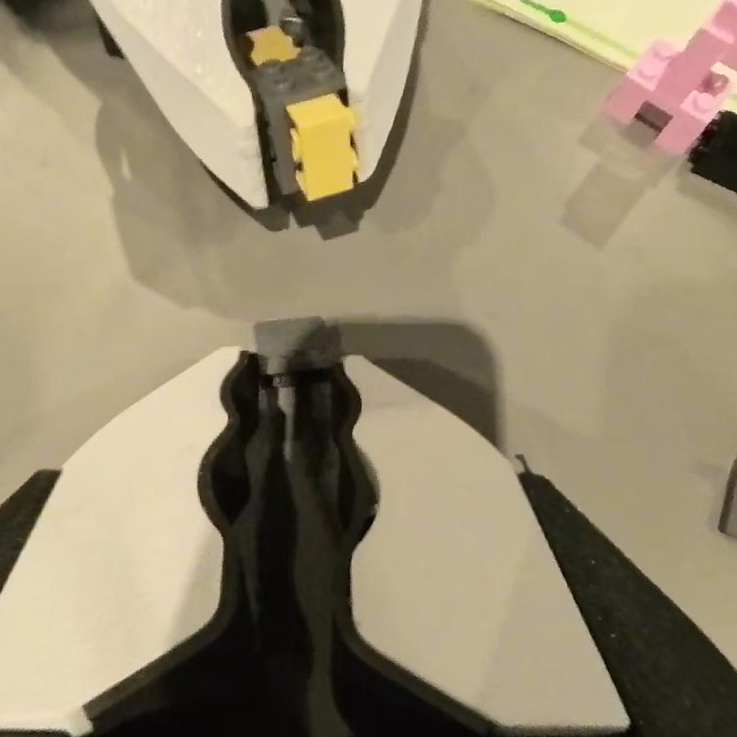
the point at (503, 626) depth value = 7.2 cm
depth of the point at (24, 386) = 14.5 cm
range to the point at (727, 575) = 15.1 cm
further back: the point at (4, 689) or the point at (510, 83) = The point at (510, 83)
